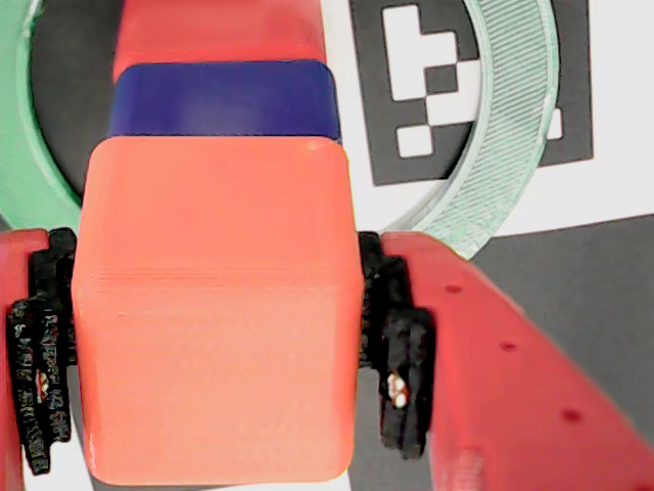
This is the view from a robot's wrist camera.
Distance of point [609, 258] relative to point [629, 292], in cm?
Around 1.1 cm.
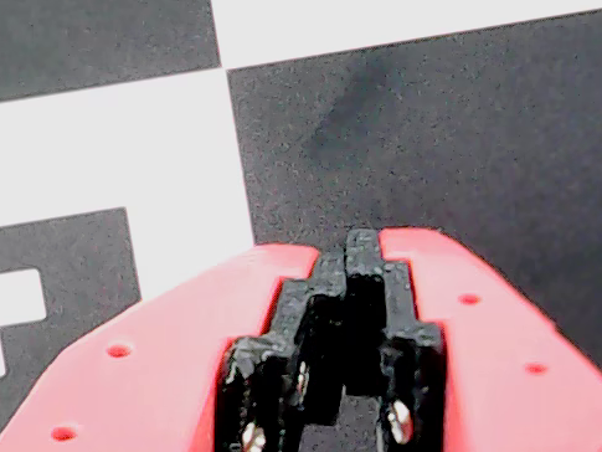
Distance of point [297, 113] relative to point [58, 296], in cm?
Around 3.3 cm.
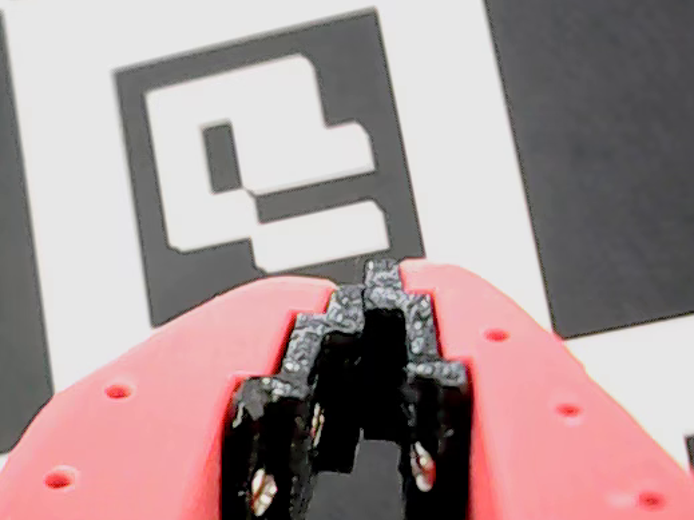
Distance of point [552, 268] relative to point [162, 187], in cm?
Around 6.1 cm.
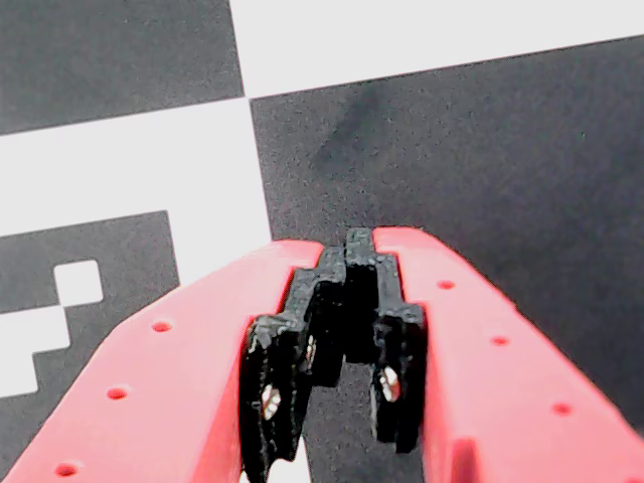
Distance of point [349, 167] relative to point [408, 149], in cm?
Around 0.8 cm.
